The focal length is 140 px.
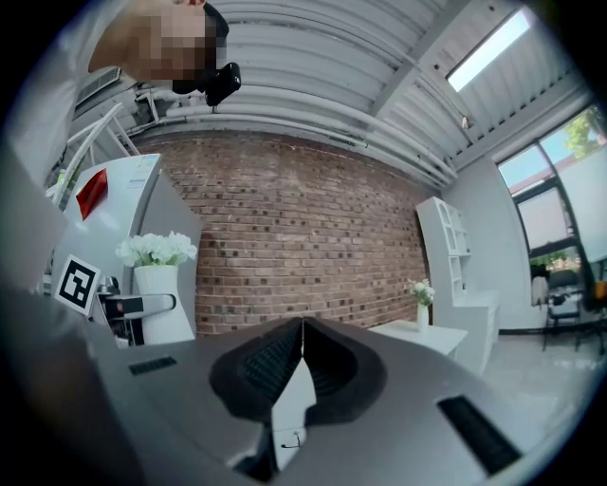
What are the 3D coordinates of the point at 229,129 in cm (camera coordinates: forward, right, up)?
(108.3, -72.6, 111.1)

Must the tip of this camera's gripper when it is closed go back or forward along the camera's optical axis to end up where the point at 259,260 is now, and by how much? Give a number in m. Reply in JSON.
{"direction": "forward", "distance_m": 0.783}

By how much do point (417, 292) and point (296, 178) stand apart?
1.24 m

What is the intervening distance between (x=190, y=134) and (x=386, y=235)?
2136mm

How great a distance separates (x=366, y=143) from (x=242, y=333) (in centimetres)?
186.0

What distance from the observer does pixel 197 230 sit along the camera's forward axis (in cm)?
71.8

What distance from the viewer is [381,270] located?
113.6 cm

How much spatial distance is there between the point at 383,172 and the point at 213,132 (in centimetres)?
191.0

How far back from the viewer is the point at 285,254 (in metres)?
0.95

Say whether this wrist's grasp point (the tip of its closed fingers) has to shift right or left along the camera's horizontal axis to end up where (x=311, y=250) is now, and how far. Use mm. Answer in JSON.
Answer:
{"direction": "right", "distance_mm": 55}

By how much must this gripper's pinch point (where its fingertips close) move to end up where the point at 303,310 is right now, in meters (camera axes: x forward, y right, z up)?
(0.780, 0.002, -0.386)

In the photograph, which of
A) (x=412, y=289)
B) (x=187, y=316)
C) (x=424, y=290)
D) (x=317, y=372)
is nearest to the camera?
(x=317, y=372)

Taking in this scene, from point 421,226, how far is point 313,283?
1.43 m

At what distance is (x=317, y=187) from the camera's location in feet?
3.80

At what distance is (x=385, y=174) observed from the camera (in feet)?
4.99

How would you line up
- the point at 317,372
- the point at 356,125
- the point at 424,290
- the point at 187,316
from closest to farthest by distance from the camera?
1. the point at 317,372
2. the point at 187,316
3. the point at 424,290
4. the point at 356,125

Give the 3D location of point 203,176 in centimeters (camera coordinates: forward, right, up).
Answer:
(90.6, -77.7, 52.0)

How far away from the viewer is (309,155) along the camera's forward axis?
1240mm

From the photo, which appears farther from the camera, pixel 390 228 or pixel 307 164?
pixel 390 228

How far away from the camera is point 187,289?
1.919ft

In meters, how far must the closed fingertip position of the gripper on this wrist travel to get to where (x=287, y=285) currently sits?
0.83

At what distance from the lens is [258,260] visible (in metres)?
0.89

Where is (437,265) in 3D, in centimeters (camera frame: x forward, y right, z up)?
(116.5, 138.1, -22.4)

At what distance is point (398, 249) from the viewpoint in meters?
1.26

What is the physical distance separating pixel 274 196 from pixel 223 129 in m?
0.94

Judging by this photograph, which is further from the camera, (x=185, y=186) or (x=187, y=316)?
(x=185, y=186)

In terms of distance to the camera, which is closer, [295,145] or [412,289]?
[412,289]
